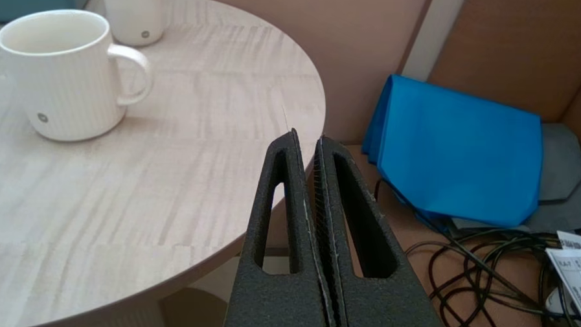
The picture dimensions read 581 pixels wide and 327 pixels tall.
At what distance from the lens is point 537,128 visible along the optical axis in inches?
29.89

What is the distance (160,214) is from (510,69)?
697 millimetres

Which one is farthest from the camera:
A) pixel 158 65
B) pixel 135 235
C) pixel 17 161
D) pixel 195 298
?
pixel 195 298

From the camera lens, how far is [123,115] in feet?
1.357

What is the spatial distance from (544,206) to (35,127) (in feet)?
2.578

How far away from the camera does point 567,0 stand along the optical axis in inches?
26.68

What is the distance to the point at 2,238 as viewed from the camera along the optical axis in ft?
1.000

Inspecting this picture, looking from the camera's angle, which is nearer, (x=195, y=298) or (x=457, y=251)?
(x=457, y=251)

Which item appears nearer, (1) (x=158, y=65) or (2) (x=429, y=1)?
(1) (x=158, y=65)

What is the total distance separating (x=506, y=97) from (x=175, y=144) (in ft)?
2.199

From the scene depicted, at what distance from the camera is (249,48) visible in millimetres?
555

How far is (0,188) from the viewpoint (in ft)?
1.124

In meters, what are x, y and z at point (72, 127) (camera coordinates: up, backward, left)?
(0.033, -0.375, 0.200)

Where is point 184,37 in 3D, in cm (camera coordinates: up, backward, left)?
(17.3, -56.7, 14.6)

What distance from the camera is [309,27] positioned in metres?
0.781

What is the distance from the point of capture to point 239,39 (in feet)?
1.881

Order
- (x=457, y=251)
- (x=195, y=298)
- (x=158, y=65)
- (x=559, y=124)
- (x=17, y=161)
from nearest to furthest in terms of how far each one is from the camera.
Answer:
(x=17, y=161) → (x=158, y=65) → (x=457, y=251) → (x=559, y=124) → (x=195, y=298)

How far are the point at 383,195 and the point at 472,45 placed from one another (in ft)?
1.015

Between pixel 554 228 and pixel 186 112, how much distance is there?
2.143 feet

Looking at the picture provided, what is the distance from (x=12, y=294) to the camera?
27.1 centimetres

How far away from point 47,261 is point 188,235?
0.330 feet

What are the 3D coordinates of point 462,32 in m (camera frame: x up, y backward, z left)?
(0.233, -0.745, -0.305)

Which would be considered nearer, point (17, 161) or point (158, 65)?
point (17, 161)
